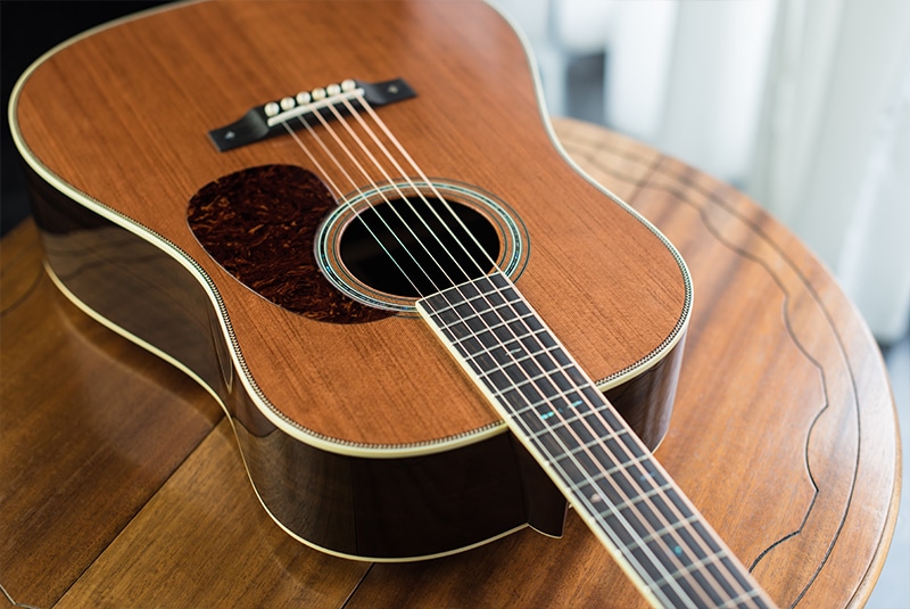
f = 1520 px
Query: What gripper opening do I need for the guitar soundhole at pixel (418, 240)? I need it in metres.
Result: Maybe 0.087 metres.
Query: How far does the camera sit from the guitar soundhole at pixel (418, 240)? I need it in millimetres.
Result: About 1011 millimetres.
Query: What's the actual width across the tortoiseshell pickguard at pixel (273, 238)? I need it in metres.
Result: The tortoiseshell pickguard at pixel (273, 238): about 0.084 metres.
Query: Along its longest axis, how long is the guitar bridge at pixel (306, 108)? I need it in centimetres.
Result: 14.7 centimetres or so.
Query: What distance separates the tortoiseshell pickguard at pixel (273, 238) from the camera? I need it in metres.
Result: It's roughly 1.000 metres from the lens.
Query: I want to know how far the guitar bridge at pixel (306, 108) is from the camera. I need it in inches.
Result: 43.3 inches.
